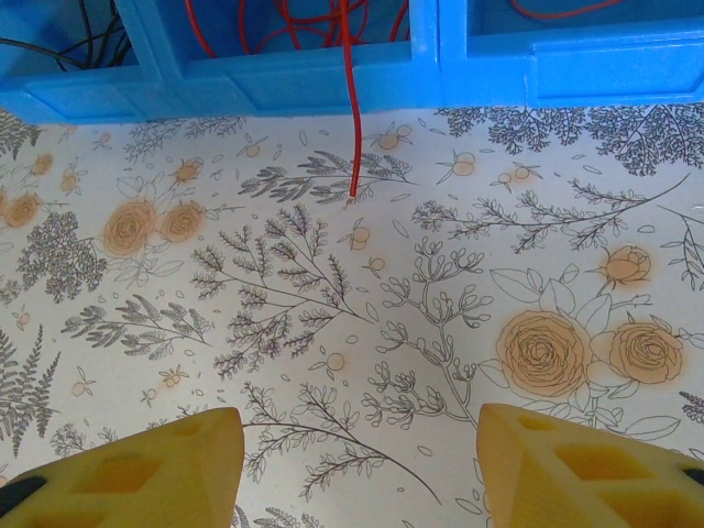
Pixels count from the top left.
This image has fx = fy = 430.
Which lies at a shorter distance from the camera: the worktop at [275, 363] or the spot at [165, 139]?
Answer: It looks like the worktop at [275, 363] is nearer.
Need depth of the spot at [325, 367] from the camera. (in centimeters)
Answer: Looks like 21.6 centimeters.
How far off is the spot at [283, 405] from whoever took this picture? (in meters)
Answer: About 0.216 meters from the camera.
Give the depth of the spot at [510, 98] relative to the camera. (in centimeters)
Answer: 20.7 centimeters, roughly.
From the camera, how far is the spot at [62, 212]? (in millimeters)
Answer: It's about 307 millimeters away.
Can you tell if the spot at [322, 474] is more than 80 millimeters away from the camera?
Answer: Yes.
